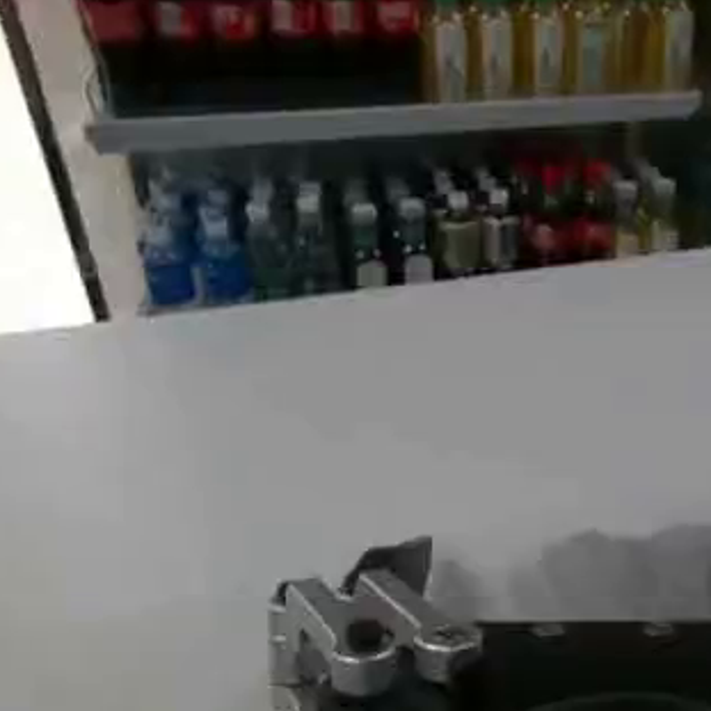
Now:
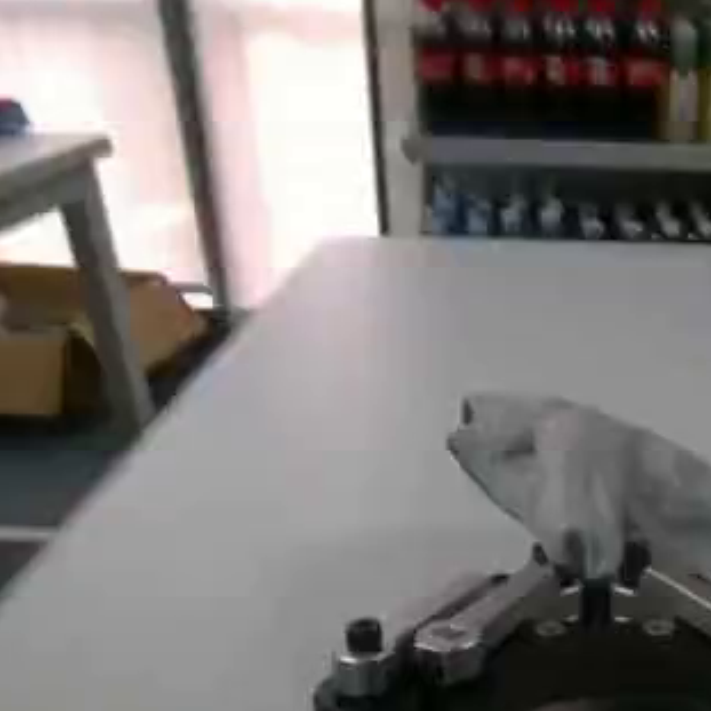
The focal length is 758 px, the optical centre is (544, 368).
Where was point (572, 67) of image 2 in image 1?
[306, 10]
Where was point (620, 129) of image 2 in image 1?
[376, 85]
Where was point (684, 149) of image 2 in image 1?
[457, 108]
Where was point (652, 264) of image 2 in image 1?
[515, 312]
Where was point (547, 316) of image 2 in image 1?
[384, 470]
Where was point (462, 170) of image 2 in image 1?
[180, 155]
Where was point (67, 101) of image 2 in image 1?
out of view
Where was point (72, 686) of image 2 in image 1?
out of view
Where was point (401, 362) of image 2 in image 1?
[98, 694]
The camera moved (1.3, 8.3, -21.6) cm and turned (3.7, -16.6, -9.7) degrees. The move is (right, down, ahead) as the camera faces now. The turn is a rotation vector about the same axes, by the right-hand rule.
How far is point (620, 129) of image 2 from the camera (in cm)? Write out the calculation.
Same point in image 1: (376, 85)
Lens distortion: small
With the camera's turn undone = (376, 85) rotated by (-3.7, 16.6, 9.7) degrees = (643, 138)
Disparity in x = 643 - 620 = 23 px
Pixels from centre = 643 - 544 = 99 px
Depth = (focal length × move right - pixels from centre × move ahead) / disparity = (758 × 1.3 - 99 × (-21.6)) / 23 = (985.4 - (-2138.4)) / 23 = 3123.8 / 23 = 135.8 cm
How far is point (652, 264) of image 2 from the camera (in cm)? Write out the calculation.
Same point in image 1: (515, 312)
Lens distortion: small
With the camera's turn undone = (515, 312) rotated by (-3.7, 16.6, 9.7) degrees = (744, 375)
Disparity in y = 375 - 264 = 111 px
Pixels from centre = 375 - 368 = 7 px
Depth = (focal length × move down - pixels from centre × move ahead) / disparity = (758 × 8.3 - 7 × (-21.6)) / 111 = (6291.4 - (-151.2)) / 111 = 6442.6 / 111 = 58.0 cm
